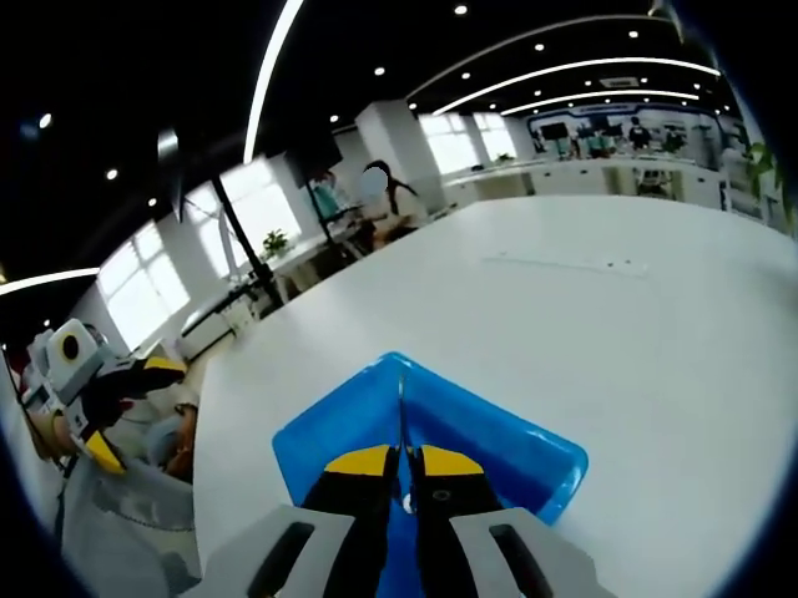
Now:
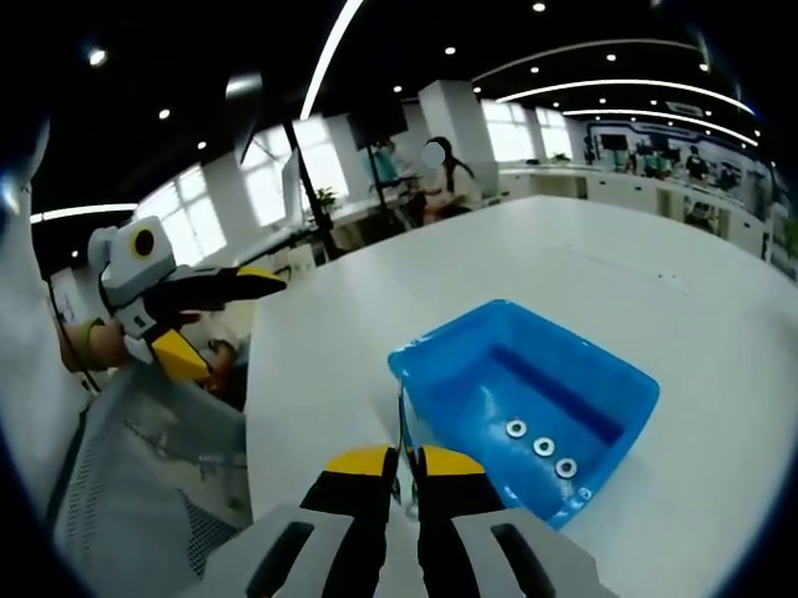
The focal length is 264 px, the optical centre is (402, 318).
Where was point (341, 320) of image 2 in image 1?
[269, 382]
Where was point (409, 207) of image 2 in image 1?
[358, 236]
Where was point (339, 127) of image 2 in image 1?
[281, 167]
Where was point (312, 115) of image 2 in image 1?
[255, 157]
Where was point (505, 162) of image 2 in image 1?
[450, 173]
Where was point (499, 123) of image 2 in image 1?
[439, 136]
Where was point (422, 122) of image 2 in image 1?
[362, 148]
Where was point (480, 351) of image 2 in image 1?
[383, 411]
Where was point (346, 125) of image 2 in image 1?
[284, 164]
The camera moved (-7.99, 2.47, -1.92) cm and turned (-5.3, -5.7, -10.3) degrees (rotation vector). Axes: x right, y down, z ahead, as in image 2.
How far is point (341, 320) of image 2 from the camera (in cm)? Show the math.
Same point in image 1: (269, 382)
Lens distortion: too large to triangulate
Estimated depth ≈ 39.1 cm
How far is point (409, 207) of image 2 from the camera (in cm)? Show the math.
Same point in image 1: (358, 236)
Lens distortion: too large to triangulate
Estimated depth ≈ 221.8 cm
